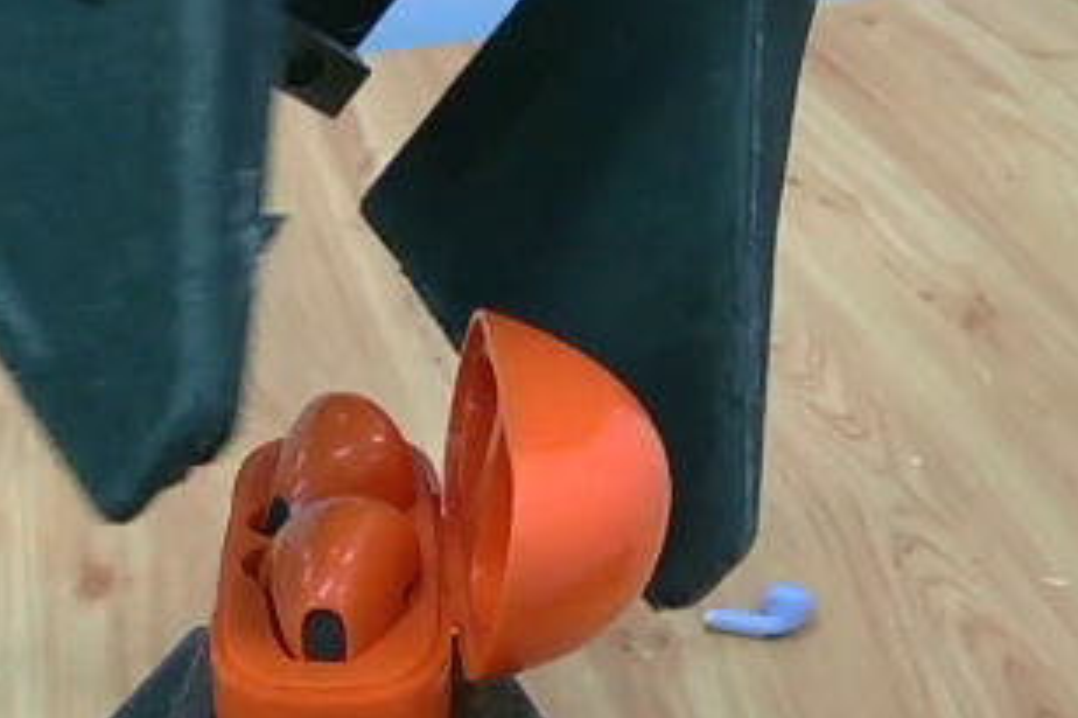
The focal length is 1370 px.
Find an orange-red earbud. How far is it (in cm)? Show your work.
Pixel: (348, 551)
Opposite edges: (271, 579), (418, 579)
Span in pixels = 418 - 271 = 147 px
True span ~ 1.2 cm
Depth = focal length * true span / span in pixels = 1370 * 1.2 / 147 = 11.2 cm
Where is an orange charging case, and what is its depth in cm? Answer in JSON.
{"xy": [540, 530], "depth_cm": 10.6}
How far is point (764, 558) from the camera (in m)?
0.436
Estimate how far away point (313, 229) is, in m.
0.585
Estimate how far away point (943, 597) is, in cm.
42.3
